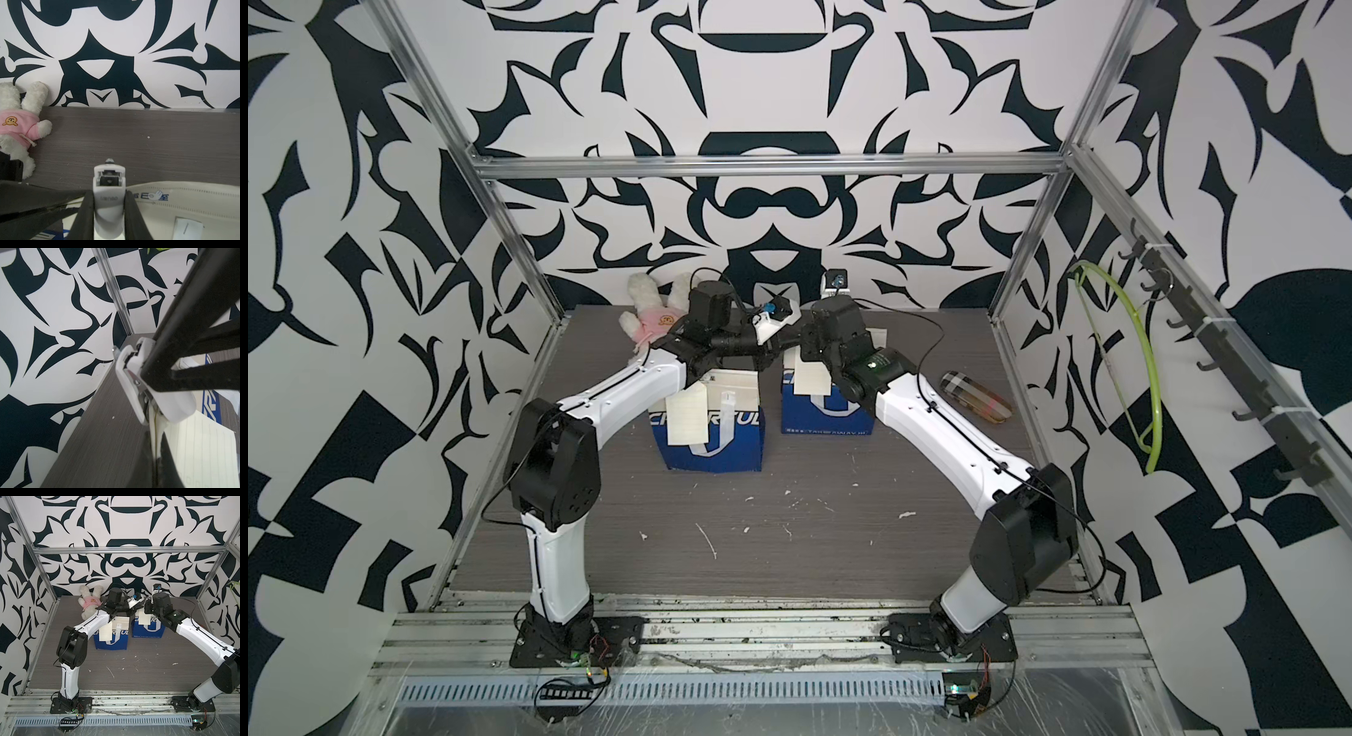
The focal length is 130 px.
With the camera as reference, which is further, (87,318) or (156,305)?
(156,305)

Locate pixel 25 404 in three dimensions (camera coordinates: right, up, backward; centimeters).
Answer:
(-20.4, -7.6, -36.7)

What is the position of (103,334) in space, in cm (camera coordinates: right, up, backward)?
(-5.7, 12.5, -56.0)

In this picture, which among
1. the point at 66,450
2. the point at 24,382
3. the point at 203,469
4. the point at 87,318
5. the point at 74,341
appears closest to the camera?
the point at 203,469

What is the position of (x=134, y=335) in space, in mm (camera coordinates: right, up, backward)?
(81, 158, -683)

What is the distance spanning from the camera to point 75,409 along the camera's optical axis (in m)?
0.466

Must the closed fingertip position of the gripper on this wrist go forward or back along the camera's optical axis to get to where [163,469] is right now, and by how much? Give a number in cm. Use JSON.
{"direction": "back", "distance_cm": 3.6}

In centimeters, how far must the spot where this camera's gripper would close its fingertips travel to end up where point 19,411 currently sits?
35.6

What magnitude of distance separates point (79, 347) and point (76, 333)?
0.138ft

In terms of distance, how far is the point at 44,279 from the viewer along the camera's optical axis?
38.2 cm

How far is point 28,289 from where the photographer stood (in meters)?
0.358

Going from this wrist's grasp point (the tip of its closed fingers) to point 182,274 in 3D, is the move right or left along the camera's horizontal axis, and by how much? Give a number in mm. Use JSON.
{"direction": "right", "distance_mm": 208}

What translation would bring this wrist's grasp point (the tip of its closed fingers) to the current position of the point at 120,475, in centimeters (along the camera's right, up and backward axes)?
(-1.8, -16.8, -20.7)

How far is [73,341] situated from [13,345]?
0.138 m

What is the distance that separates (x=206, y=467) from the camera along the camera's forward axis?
0.108 meters

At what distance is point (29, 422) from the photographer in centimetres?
37.3

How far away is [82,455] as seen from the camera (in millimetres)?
373

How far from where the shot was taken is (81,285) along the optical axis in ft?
1.527

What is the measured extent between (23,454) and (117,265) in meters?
0.611

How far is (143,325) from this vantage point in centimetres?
65.1

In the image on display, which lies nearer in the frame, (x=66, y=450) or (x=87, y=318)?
(x=66, y=450)

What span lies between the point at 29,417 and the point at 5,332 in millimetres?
181

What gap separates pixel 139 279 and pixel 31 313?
0.386 metres

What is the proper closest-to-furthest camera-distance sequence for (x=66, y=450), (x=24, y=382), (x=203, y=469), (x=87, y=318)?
(x=203, y=469)
(x=24, y=382)
(x=66, y=450)
(x=87, y=318)

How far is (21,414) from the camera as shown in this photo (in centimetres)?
36.2

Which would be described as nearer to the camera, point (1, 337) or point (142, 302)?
point (1, 337)

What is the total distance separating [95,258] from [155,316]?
30.3cm
